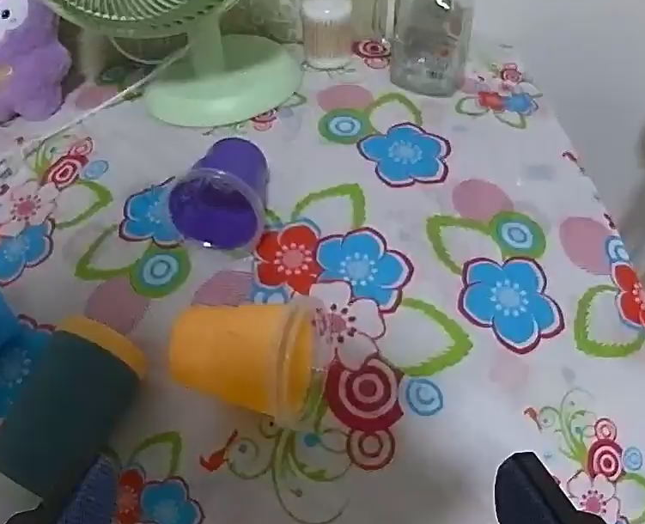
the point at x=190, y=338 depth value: 0.30 m
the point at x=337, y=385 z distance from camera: 0.33 m
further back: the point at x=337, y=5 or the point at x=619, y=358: The point at x=337, y=5
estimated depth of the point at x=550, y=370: 0.34 m
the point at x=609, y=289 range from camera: 0.38 m
